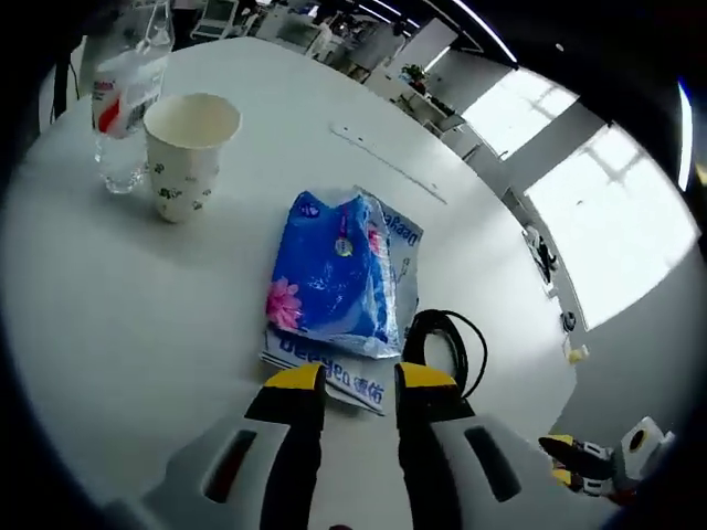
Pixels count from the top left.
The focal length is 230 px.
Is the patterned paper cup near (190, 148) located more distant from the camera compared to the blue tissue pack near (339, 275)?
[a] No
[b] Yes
a
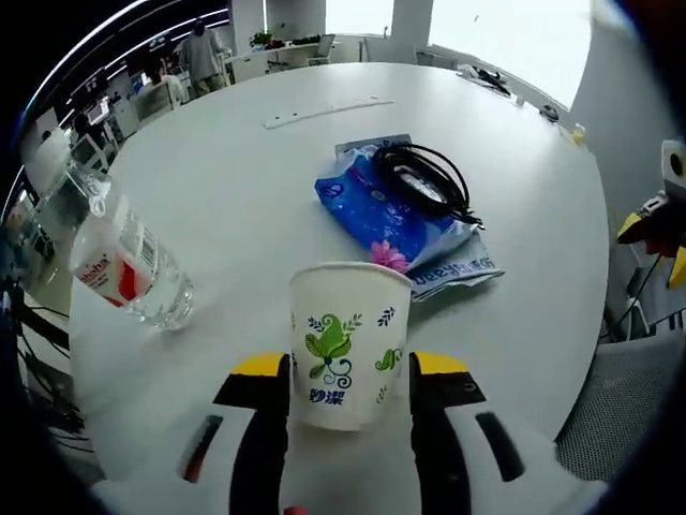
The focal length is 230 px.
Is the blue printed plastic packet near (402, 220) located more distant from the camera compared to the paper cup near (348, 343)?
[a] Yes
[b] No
a
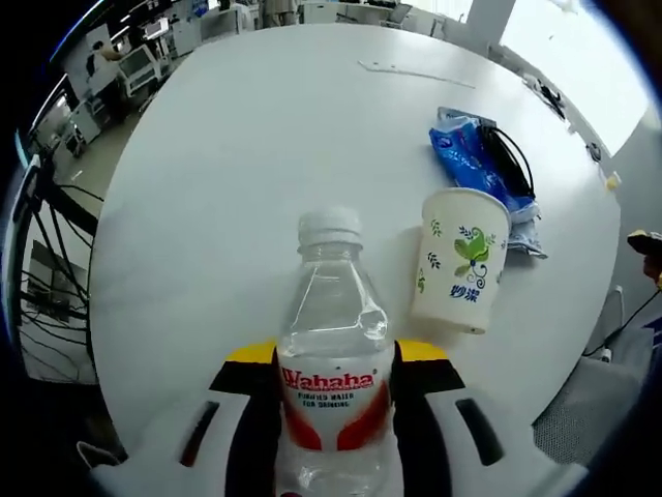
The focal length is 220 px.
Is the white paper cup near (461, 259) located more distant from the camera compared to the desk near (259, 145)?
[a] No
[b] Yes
a
